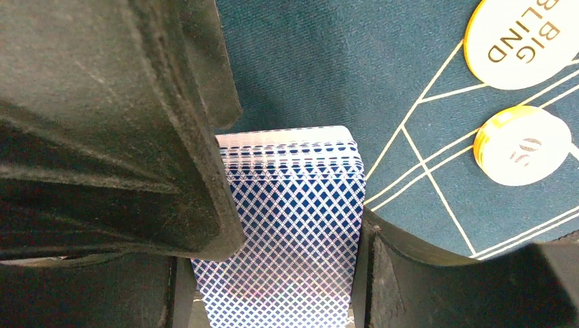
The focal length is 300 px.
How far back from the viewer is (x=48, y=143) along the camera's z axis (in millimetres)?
47

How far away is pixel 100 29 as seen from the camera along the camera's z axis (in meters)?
0.04

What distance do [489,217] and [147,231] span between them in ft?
0.65

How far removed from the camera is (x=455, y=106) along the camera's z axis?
155 mm

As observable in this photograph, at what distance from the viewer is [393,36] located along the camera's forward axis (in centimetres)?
14.1

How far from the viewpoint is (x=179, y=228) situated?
66mm

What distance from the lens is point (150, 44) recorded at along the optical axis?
3.9 cm

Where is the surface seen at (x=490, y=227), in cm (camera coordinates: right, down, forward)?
(12.8, 3.9, 18.7)

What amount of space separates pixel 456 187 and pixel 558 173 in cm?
5.4

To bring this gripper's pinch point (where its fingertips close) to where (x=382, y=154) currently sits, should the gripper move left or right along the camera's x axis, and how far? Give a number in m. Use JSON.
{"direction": "right", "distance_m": 0.061}

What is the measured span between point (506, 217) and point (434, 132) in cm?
7.7

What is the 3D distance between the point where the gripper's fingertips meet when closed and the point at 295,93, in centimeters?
5.9

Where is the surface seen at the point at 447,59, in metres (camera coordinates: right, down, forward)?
(0.078, -0.053, 0.145)

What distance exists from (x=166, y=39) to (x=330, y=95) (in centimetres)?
12.4

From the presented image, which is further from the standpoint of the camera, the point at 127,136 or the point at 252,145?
the point at 252,145

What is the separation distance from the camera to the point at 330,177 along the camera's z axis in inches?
3.65

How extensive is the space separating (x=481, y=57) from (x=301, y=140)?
10.3cm

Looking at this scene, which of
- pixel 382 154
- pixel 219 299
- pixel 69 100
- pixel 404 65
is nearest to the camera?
pixel 69 100

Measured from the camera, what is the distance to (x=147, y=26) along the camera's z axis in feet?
0.12

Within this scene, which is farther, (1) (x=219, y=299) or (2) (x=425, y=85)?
(2) (x=425, y=85)

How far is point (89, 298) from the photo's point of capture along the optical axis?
0.04 metres

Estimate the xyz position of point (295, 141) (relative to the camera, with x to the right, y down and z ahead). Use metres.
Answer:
(0.002, -0.009, 0.102)

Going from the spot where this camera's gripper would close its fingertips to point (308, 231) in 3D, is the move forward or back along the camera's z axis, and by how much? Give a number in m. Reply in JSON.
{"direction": "back", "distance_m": 0.046}

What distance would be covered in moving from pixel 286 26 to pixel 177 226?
0.12 m

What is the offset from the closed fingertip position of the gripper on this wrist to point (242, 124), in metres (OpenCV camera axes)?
(-0.020, -0.042, 0.022)

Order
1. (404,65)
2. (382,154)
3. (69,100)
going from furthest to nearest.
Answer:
(382,154) > (404,65) > (69,100)
